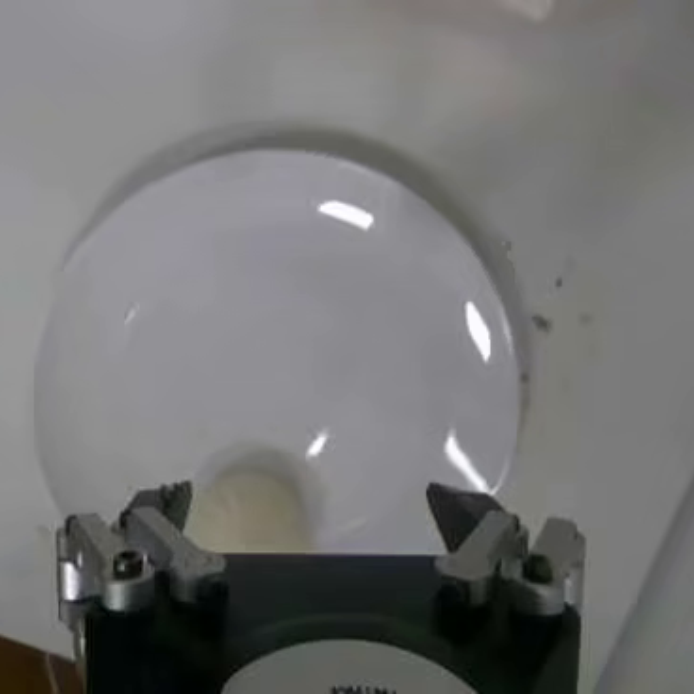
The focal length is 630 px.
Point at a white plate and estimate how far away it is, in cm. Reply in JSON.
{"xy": [278, 330], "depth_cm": 40.7}
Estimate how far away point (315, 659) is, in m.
0.125
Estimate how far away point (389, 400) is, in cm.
41.5
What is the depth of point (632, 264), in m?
0.415
